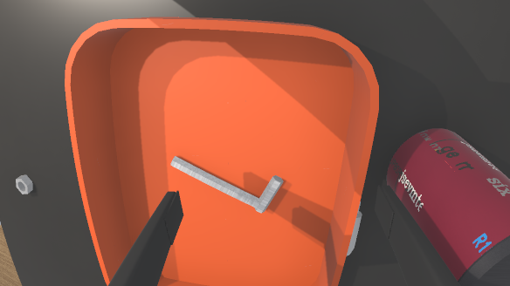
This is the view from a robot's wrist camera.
Question: I want to touch the tray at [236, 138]. How should I move, in my own frame?
Answer: Left by 0.027 m / up by 0.011 m / forward by 0.057 m.

Question: I want to touch the spot at [496, 57]. How should I move, in my own frame?
Answer: Right by 0.151 m / up by 0.073 m / forward by 0.051 m.

Question: Determine if the can is positioned left of the end effector. Write 1 for yes and 0 for no.
Answer: 0

